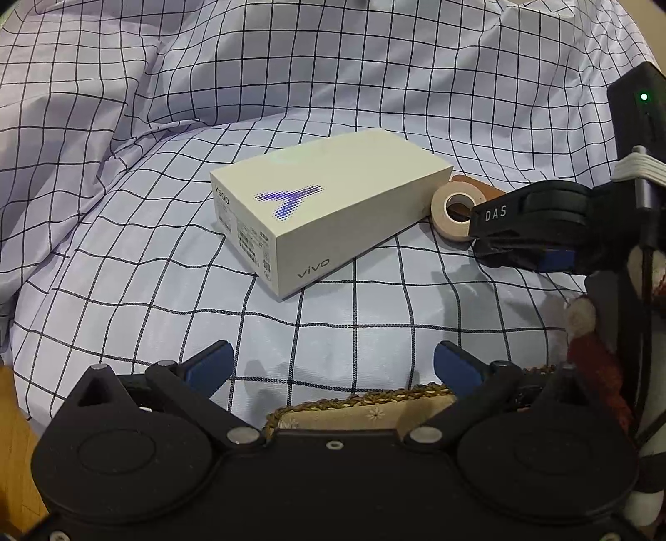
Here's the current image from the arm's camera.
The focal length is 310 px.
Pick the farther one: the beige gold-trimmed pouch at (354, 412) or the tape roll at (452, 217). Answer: tape roll
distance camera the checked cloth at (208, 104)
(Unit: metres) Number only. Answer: 0.347
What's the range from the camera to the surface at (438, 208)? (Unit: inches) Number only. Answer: 9.1
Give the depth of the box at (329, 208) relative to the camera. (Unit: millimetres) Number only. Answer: 173
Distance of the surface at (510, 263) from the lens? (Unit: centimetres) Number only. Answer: 21.9
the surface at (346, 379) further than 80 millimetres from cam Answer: yes
